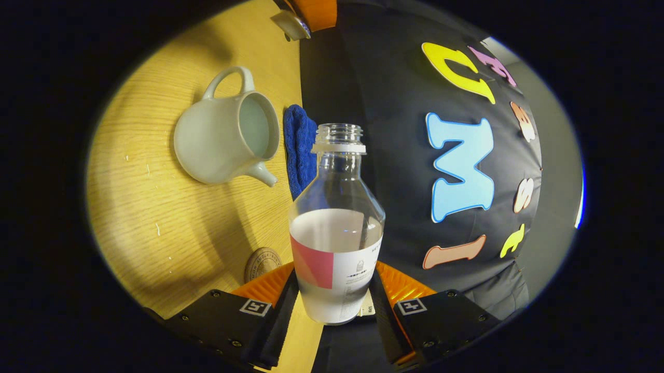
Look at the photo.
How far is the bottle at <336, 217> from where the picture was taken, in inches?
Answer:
3.1
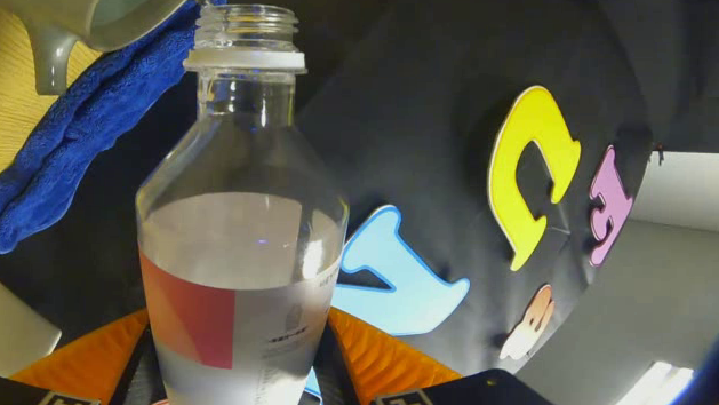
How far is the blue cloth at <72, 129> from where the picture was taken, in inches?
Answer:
8.5
